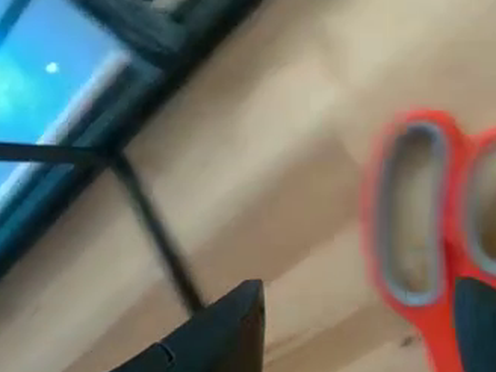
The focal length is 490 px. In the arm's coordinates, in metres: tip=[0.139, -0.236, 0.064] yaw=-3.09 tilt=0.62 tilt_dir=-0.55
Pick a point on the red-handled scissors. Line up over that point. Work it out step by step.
Red-handled scissors: pixel (469, 221)
Where the gripper would land: (450, 265)
Error right in the picture ≈ 0.006 m
Error up in the picture ≈ 0.016 m
Picture right, in the arm's axes = (cos(yaw), sin(yaw)) = (cos(-3.09), sin(-3.09)) = (-0.999, -0.052)
Picture up, in the arm's axes = (-sin(yaw), cos(yaw)) = (0.052, -0.999)
Move = error right × picture right + error up × picture up = 0.006 × (-0.999, -0.052) + 0.016 × (0.052, -0.999) = (-0.005, -0.016) m
Target = tip + move = (0.139, -0.236) + (-0.005, -0.016) = (0.134, -0.252) m
Distance to move = √((-0.005)² + (-0.016)²) = 0.017 m
Lined up to begin with (within 0.02 m)? 0.017 < 0.02, so yes
